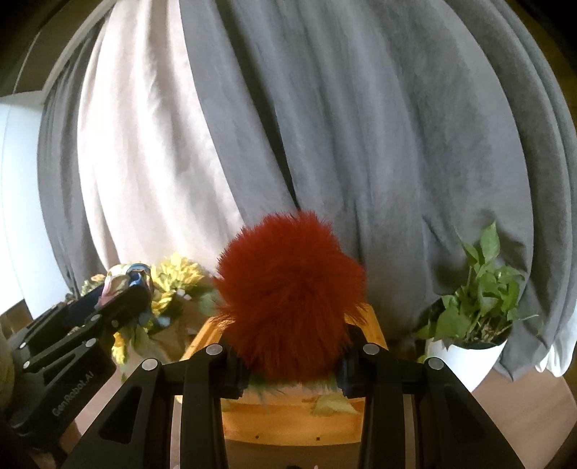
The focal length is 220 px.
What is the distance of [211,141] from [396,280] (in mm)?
435

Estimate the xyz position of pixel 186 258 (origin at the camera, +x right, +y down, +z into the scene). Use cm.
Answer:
(-21.3, 2.1, 41.7)

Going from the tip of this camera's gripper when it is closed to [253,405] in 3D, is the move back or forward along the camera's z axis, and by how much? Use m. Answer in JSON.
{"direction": "forward", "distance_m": 0.071}

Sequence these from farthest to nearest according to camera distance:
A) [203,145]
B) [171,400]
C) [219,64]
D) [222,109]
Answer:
[203,145] > [222,109] > [219,64] > [171,400]

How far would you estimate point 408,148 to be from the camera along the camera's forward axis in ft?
0.790

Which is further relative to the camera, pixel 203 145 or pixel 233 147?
pixel 203 145

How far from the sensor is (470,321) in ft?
0.586

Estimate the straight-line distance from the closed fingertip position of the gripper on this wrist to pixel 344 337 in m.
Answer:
0.056

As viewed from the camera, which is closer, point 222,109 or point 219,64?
point 219,64

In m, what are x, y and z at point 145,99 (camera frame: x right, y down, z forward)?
(-0.284, -0.289, 0.287)

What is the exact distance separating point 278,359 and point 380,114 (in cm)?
28.2

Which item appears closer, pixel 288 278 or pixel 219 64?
pixel 288 278

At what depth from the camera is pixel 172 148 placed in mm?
338

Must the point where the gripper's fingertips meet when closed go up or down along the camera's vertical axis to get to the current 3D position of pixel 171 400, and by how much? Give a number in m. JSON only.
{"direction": "down", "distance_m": 0.020}

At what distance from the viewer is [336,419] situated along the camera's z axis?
0.699 ft

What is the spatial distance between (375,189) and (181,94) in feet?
1.434

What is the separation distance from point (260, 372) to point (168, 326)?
33.9 centimetres

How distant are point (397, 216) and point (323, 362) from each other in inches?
9.96

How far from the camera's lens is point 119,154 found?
35.6cm

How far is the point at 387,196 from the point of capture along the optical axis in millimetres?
265

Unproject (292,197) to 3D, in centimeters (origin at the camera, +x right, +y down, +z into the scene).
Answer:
(0.1, -8.0, 33.9)

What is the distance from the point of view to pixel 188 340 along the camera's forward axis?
36.9 centimetres

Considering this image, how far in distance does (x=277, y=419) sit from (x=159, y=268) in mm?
315

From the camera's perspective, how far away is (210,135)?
1.297 feet

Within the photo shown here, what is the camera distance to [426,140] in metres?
0.282

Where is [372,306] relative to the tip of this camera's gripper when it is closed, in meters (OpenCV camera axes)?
(0.141, 0.066, 0.235)

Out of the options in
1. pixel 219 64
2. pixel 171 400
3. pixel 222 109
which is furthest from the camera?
pixel 222 109
